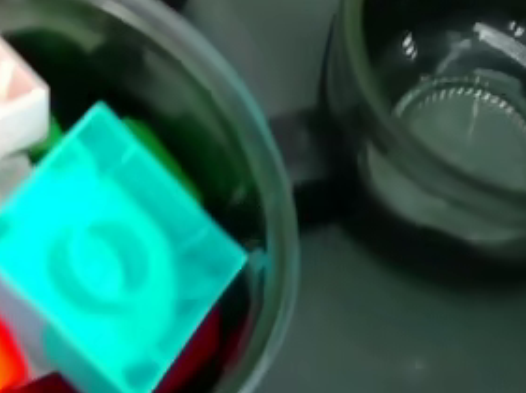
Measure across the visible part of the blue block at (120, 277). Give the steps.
Actual span ≈ 3.1 cm
Opposite edges: (23, 184), (185, 340)
Span in pixels = √((185 - 23)² + (340 - 184)²) = 225 px
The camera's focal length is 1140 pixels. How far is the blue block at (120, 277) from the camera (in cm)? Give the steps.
Depth = focal length × actual span / span in pixels = 1140 × 3.1 / 225 = 15.7 cm
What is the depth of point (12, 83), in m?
0.167
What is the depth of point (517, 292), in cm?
25.4
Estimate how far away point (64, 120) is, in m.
0.185
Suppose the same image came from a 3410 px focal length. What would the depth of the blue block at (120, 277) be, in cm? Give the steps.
Depth = focal length × actual span / span in pixels = 3410 × 3.1 / 225 = 47.0 cm
